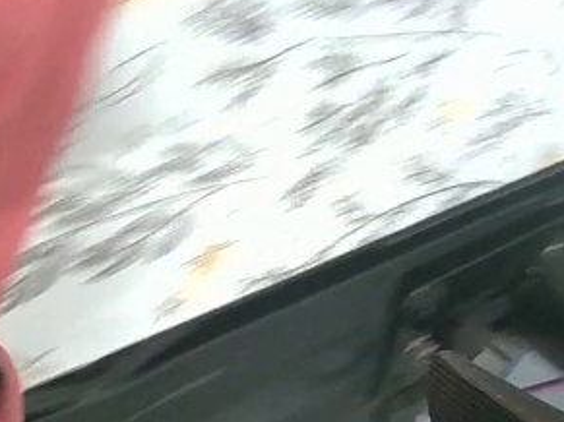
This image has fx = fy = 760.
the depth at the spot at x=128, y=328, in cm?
21.2 cm.
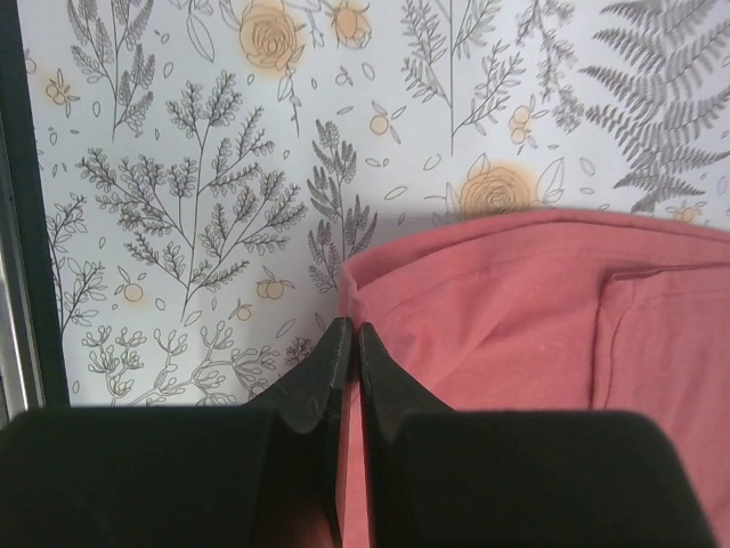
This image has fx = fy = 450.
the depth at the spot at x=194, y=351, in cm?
23.3 cm.
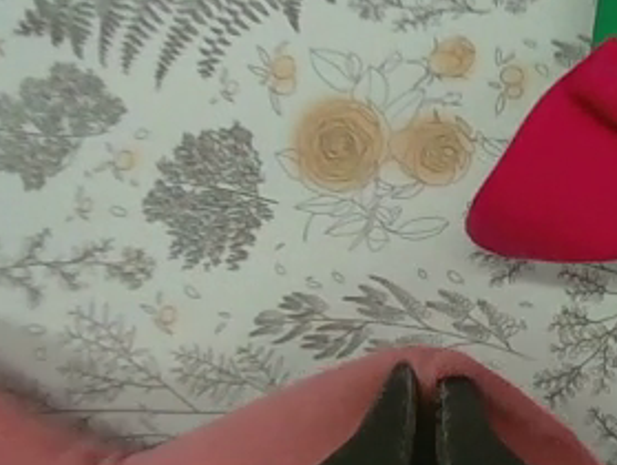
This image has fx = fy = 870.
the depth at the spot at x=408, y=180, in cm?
34.5 cm.
